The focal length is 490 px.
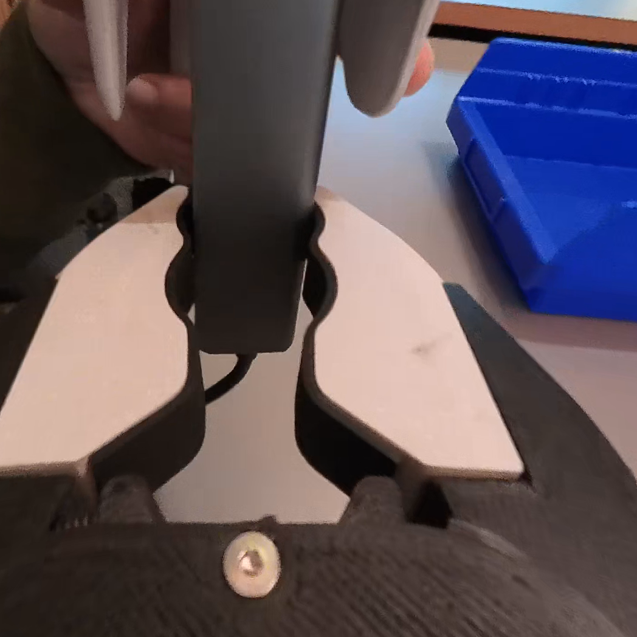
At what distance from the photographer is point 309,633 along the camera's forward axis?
0.053 m

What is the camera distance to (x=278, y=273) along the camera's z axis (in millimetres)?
118

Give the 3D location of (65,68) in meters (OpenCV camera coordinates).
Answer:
(-0.086, -0.085, 0.142)

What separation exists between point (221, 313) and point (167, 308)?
0.125ft

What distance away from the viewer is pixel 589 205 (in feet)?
1.426

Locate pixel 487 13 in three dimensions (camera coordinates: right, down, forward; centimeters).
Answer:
(22.3, -41.4, 62.4)

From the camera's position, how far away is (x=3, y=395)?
69mm

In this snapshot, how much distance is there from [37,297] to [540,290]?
0.998ft

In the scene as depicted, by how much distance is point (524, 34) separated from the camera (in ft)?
2.228

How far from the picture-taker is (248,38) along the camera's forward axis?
78 mm

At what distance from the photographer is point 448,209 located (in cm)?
40.0

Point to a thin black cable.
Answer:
(227, 378)

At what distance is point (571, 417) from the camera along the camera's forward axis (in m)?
0.079
